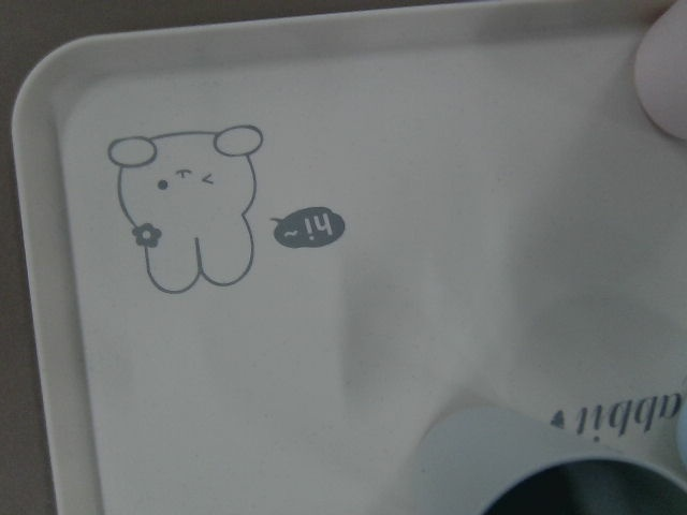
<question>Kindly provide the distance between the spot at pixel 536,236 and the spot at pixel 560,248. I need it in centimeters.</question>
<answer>1 cm</answer>
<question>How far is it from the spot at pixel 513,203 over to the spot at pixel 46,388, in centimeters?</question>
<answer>20 cm</answer>
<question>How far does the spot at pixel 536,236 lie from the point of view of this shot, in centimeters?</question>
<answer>21 cm</answer>
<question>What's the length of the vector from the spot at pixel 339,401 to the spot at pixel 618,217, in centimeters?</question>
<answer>14 cm</answer>
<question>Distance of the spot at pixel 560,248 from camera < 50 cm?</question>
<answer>yes</answer>
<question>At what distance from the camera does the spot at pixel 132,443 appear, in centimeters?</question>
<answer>19 cm</answer>
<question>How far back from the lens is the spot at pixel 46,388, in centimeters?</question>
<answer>19 cm</answer>
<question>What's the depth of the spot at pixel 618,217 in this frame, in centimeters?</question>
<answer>21 cm</answer>
